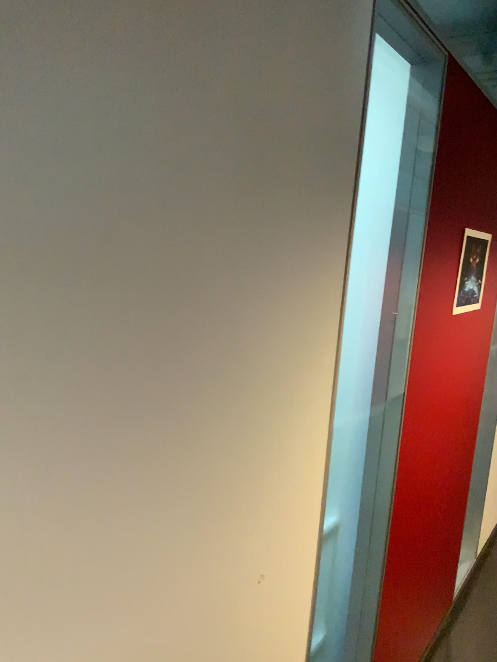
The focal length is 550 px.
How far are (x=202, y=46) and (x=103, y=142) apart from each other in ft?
0.66

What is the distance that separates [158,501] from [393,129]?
44.1 inches

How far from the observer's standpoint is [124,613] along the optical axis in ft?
2.31

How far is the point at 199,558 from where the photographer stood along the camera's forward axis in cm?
82

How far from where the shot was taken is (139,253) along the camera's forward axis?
0.63m

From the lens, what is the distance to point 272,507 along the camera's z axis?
39.0 inches

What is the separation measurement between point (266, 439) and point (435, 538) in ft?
5.00

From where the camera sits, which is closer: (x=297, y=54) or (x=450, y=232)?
(x=297, y=54)

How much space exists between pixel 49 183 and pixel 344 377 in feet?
3.74

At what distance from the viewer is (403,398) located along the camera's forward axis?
157 centimetres

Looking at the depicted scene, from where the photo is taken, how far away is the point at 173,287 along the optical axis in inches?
27.2

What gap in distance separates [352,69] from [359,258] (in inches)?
23.5

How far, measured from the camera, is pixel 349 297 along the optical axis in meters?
1.51

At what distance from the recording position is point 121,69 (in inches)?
22.7

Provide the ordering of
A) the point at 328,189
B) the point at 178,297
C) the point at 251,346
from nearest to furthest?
the point at 178,297, the point at 251,346, the point at 328,189

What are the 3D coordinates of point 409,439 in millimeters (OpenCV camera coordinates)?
(479, 344, 1636)

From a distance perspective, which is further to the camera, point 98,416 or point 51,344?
point 98,416

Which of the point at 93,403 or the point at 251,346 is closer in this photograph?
the point at 93,403

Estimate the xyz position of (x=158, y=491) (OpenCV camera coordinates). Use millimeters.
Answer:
(-118, 220, 724)

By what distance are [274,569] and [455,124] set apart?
4.20 feet

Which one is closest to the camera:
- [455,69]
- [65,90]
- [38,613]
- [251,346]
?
[65,90]

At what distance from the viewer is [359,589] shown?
1611mm

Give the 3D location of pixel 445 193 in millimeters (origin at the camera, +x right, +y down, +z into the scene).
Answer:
(575, -378, 1605)
